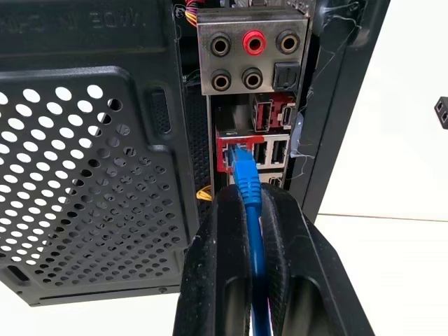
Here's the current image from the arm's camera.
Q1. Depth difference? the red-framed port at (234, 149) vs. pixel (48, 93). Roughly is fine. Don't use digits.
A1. One inch.

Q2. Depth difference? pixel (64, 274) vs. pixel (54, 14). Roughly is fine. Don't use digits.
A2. Four inches.

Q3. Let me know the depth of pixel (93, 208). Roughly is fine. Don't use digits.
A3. Five inches.

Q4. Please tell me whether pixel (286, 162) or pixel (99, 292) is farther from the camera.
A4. Pixel (99, 292).

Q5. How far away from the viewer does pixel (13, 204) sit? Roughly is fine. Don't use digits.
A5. Five inches.

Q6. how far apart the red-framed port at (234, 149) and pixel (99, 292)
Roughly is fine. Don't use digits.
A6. Six inches.

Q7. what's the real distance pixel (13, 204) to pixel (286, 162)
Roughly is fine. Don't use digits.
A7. Five inches.

